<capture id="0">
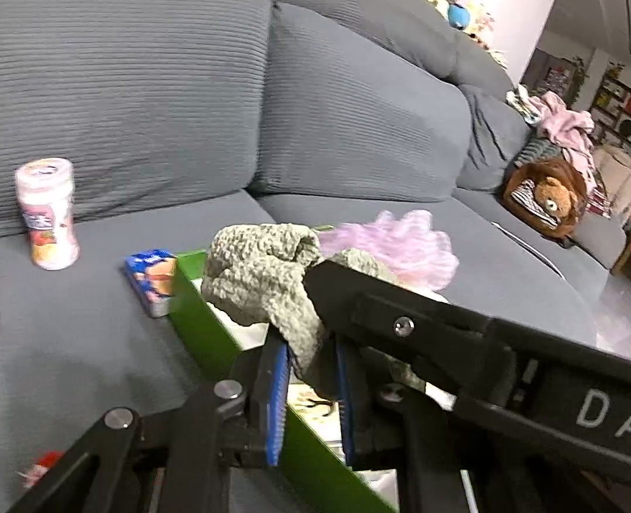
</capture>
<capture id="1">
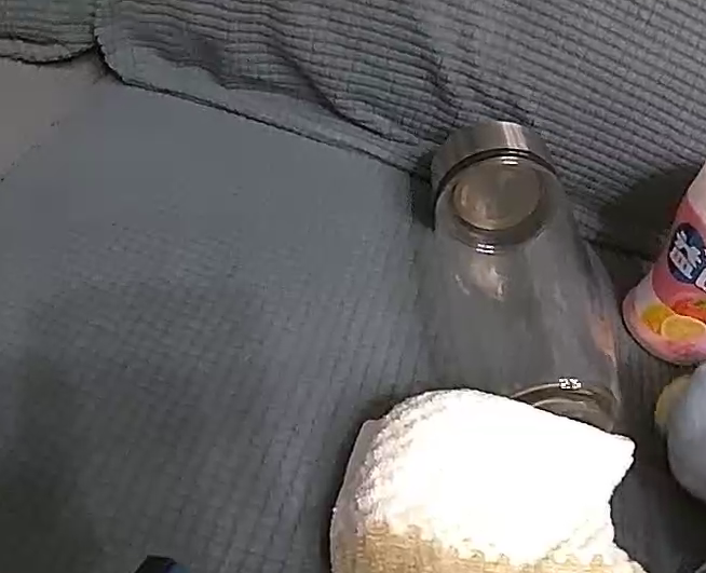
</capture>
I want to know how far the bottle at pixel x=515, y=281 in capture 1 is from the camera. about 299 mm
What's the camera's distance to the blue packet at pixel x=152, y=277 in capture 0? about 321 mm
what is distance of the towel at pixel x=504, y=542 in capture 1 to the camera about 202 mm
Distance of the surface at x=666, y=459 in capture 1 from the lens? about 285 mm
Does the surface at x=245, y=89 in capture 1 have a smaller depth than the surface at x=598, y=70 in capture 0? yes
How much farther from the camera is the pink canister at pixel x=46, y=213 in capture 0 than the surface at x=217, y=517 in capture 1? 63 mm
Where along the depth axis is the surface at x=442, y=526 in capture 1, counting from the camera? about 200 mm
